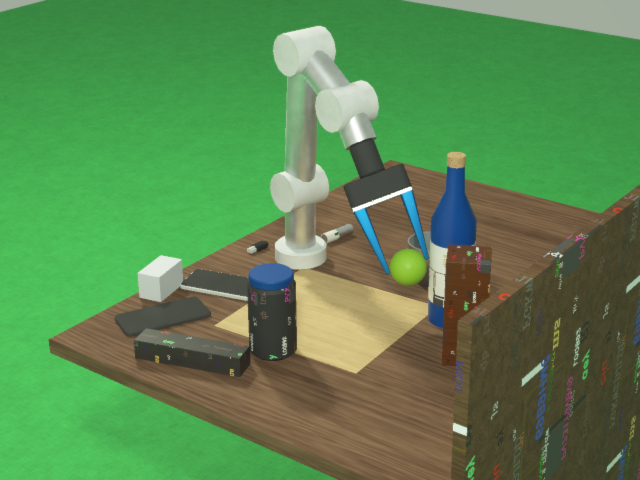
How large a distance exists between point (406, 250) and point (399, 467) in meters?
0.453

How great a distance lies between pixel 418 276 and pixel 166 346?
0.434 m

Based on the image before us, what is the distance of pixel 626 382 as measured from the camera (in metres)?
1.984

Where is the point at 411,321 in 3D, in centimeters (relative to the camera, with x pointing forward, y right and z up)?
(207.9, 15.7, -14.0)

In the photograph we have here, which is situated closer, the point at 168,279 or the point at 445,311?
the point at 445,311

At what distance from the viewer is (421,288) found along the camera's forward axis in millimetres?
2192

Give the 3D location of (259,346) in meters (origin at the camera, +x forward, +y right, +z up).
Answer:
(1.951, -0.098, -0.172)

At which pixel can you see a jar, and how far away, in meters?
[272,311], 1.918 meters

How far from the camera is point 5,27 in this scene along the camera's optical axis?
6.713 metres

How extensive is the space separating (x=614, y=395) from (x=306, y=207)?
652mm

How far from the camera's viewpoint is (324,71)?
2.072 m

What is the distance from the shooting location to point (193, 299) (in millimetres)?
2144

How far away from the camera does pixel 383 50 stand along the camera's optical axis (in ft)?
20.446

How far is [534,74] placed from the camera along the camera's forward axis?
583.3 centimetres

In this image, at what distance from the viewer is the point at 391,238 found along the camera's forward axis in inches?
94.05

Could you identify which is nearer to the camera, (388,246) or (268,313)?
(268,313)

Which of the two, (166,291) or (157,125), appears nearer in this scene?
(166,291)

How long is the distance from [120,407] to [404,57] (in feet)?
11.028
